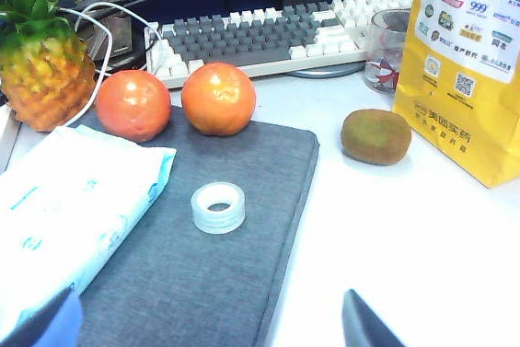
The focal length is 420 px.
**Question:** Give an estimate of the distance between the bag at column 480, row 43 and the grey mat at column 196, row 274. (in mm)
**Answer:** 314 millimeters or so.

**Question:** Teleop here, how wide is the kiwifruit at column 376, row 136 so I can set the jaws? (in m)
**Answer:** 0.070 meters or so.

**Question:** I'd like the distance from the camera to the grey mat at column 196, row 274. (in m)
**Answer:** Approximately 0.326 meters.

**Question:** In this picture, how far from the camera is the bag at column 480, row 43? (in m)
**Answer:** It's roughly 0.373 meters from the lens.

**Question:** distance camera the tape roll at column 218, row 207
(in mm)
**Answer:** It's 375 millimeters away.

